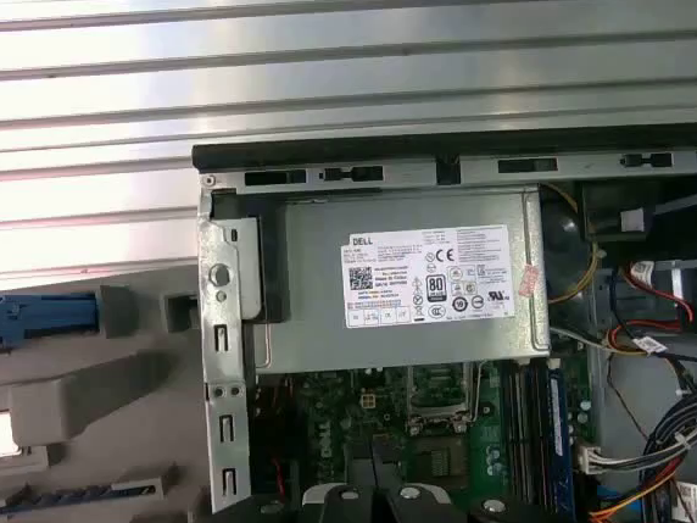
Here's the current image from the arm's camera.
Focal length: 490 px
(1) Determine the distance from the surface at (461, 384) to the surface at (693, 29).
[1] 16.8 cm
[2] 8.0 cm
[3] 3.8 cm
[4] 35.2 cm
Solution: 4
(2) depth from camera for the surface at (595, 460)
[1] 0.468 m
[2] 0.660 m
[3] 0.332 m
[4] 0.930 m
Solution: 3
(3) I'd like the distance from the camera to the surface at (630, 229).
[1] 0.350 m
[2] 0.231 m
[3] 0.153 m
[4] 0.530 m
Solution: 2
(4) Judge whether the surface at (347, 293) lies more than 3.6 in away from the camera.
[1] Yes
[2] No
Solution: 1
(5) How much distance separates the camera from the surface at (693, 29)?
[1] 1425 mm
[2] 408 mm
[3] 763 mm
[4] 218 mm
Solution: 2
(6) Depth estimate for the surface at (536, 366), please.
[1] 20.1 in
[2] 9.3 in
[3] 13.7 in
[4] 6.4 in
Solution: 3
